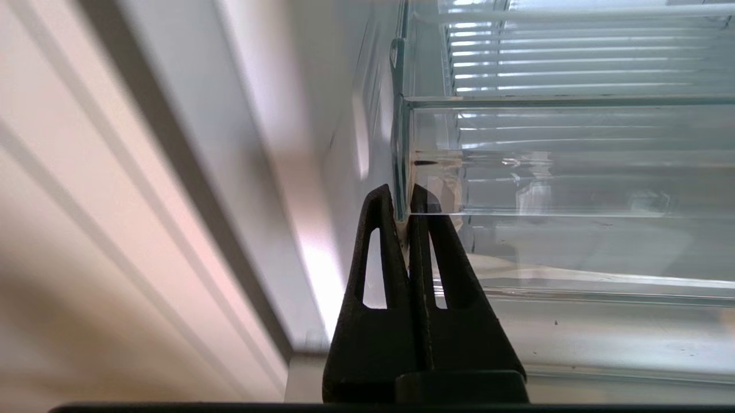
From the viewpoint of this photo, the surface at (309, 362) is 23.0cm away.
